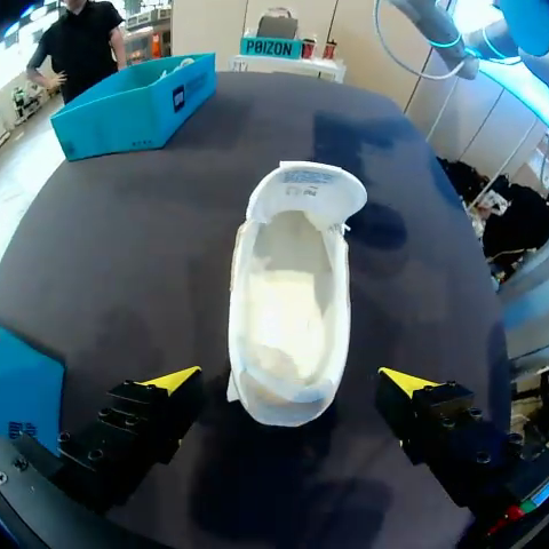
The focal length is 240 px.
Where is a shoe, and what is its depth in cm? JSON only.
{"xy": [291, 309], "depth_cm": 24.7}
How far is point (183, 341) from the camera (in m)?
0.228
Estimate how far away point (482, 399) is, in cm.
23.2
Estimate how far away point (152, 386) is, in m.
0.072
